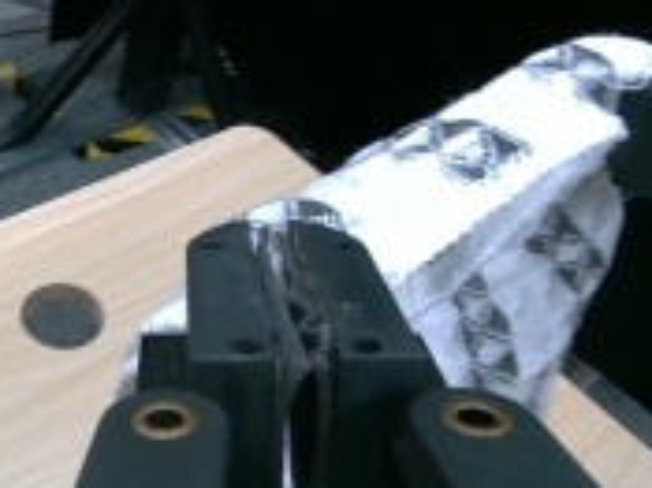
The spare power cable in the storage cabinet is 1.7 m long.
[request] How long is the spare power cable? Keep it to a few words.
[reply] 1.7 m
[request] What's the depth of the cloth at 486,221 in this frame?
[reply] 0.149 metres.
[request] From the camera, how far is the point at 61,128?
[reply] 1.463 metres.
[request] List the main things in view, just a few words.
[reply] Black gripper, patterned cloth, wooden board, yellow-black tape
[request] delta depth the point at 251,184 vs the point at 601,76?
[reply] 0.433 metres.
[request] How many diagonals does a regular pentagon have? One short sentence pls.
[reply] A regular pentagon has five diagonals.
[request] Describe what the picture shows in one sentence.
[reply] A black gripper is holding a white cloth with a dark geometric pattern over a light wooden surface.
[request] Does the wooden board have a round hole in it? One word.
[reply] Yes
